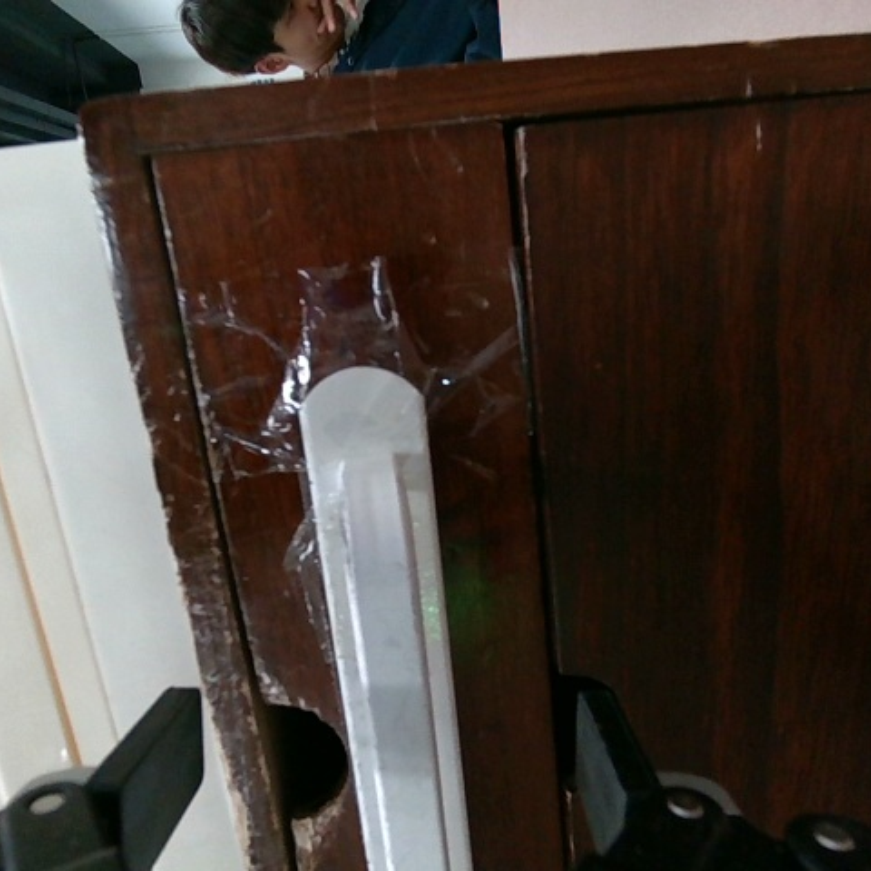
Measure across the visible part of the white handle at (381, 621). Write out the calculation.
True size ≈ 2.7 cm
Edges: (330, 627), (444, 615)
Size in pixels = √((444 − 330)² + (627 − 615)²) = 115 px
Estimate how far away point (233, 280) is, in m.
0.163
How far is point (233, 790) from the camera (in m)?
0.197
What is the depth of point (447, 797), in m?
0.171
